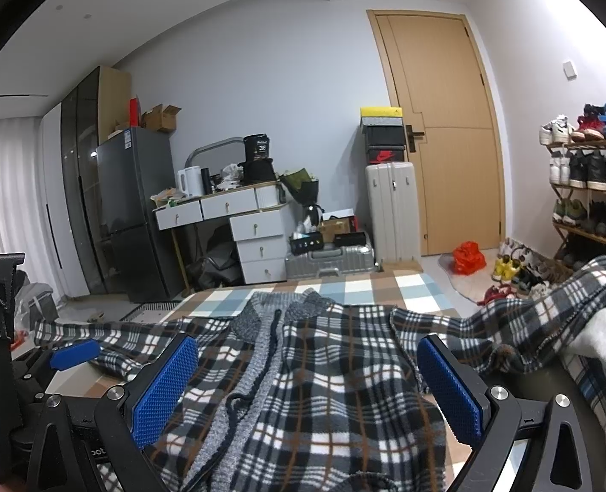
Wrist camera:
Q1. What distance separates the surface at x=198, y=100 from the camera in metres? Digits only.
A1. 1.90

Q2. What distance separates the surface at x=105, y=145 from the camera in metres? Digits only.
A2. 1.60

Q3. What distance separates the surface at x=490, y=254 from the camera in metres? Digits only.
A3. 1.71

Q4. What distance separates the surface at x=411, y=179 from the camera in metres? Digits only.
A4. 1.38

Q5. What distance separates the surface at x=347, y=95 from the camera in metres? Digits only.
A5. 1.73

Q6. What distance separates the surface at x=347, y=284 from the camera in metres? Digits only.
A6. 0.66

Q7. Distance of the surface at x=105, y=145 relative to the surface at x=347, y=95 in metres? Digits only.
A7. 1.97

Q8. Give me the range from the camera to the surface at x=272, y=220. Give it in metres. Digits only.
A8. 1.62

